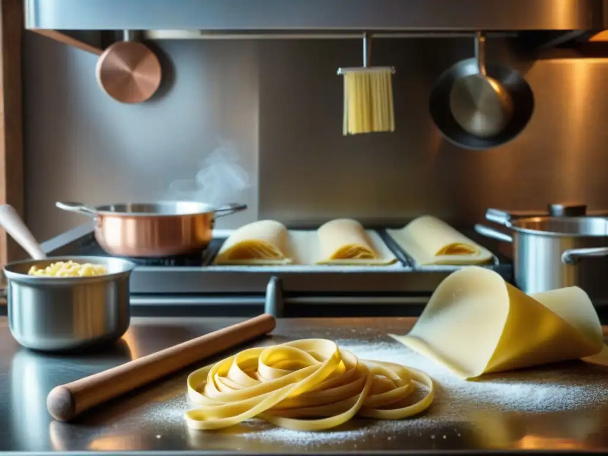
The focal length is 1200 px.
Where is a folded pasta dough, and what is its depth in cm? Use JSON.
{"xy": [502, 325], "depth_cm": 162.4}
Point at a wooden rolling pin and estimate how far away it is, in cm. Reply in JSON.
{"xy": [150, 369], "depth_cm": 155.1}
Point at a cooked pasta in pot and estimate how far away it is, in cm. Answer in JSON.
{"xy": [68, 270], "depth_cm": 170.4}
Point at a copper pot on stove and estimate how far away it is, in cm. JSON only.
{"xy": [152, 227], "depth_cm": 217.1}
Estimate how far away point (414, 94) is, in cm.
262.7
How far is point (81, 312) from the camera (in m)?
1.659
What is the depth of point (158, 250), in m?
2.190
